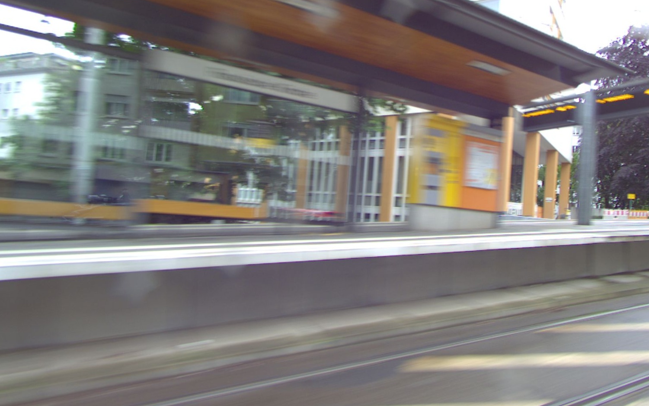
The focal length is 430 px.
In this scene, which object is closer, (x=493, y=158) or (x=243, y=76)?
(x=243, y=76)

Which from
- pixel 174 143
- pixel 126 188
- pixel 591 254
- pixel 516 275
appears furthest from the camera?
pixel 174 143

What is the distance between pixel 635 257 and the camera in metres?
8.48

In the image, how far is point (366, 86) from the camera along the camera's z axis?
7.06 meters

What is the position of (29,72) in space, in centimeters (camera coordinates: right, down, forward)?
(-2908, -1240, 4421)

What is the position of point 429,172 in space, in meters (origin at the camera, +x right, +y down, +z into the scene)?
(1.91, -0.53, 7.61)

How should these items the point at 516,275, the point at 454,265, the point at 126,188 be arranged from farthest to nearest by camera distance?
1. the point at 516,275
2. the point at 454,265
3. the point at 126,188

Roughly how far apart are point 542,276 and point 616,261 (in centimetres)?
273

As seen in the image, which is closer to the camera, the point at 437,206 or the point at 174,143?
the point at 437,206

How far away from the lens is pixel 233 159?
20.6 m

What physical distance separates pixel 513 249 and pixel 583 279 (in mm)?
1134

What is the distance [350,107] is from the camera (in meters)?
7.32

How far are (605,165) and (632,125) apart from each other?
3670mm

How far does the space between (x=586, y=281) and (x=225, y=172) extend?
16.9 metres

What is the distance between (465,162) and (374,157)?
1819cm

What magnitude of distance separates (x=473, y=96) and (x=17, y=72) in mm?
51270

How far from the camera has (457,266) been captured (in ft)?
20.3

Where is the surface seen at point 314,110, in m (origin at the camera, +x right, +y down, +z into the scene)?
(-0.36, -3.16, 15.18)

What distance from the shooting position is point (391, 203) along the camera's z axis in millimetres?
24949

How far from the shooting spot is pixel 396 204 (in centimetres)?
2474

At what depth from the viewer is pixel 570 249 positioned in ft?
24.4

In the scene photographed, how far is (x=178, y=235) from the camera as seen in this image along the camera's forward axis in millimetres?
3850

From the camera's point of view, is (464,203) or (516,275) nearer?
(516,275)
